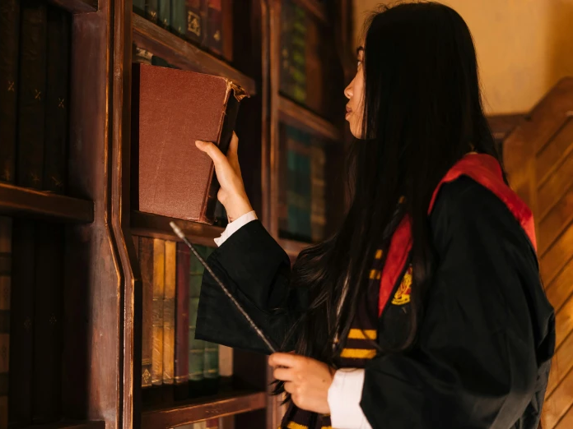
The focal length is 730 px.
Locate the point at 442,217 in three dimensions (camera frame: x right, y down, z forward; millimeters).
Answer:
(206, 4, 967)

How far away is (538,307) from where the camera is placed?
933 millimetres

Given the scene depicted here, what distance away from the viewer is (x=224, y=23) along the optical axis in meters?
1.73

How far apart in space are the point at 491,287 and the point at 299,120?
1.22 metres

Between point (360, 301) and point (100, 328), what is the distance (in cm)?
43

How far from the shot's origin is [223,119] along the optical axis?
4.00 feet

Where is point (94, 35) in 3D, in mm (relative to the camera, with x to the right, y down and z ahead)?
(-316, -295, 1212)

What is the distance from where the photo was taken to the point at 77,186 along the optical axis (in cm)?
120

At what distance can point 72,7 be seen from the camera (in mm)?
1196

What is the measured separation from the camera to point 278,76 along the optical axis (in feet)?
6.17

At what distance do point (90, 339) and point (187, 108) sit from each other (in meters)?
0.41

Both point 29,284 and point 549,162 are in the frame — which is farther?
point 549,162

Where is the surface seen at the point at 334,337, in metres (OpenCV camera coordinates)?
(0.07, 0.18, 1.05)

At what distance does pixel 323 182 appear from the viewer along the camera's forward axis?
232 cm

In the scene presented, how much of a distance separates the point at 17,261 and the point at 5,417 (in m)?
0.23

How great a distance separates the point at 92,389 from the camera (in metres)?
1.18

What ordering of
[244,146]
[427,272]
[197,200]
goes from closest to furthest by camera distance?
[427,272] < [197,200] < [244,146]

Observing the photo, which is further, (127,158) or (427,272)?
(127,158)

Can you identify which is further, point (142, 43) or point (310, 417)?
point (142, 43)

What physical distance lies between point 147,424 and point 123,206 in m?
0.38

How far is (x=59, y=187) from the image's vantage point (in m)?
1.18

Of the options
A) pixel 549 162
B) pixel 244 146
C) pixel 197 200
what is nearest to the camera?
pixel 197 200

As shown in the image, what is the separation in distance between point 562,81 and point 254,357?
1.18 m
